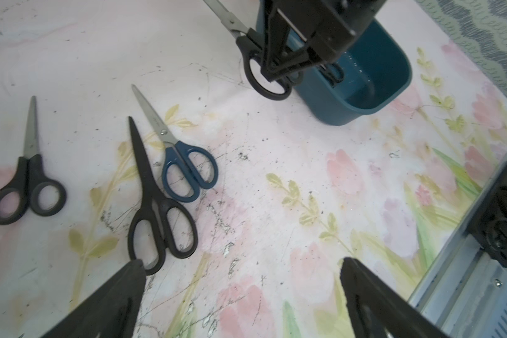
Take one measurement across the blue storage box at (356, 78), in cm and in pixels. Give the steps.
True size ≈ 17.5 cm
Edges: (312, 112), (399, 47)
Size in pixels = √((399 - 312)² + (112 - 47)²) = 109 px
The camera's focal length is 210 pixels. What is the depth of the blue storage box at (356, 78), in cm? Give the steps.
Distance = focal length × true size / size in pixels = 210 × 17.5 / 109 = 33.7 cm
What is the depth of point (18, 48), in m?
0.270
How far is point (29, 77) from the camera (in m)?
0.261
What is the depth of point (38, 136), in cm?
24.3
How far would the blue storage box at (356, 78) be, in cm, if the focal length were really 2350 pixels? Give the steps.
Distance = focal length × true size / size in pixels = 2350 × 17.5 / 109 = 377.3 cm
